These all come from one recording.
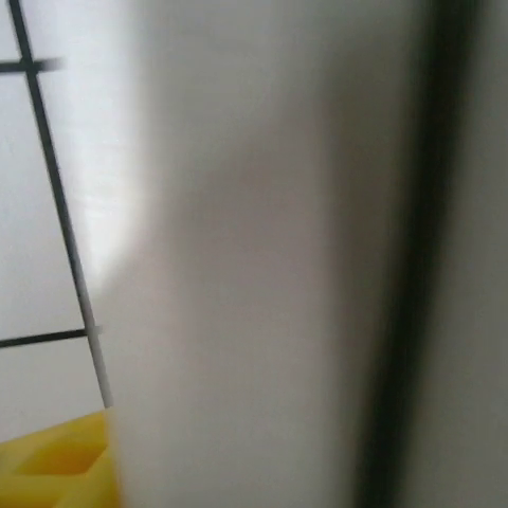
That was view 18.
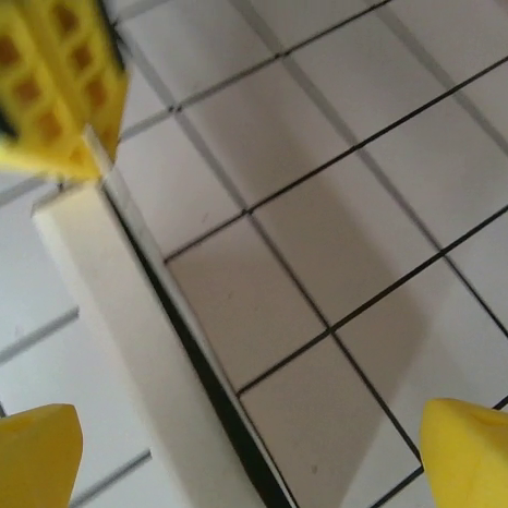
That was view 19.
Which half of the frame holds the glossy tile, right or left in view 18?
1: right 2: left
2
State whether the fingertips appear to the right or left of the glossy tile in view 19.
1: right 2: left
2
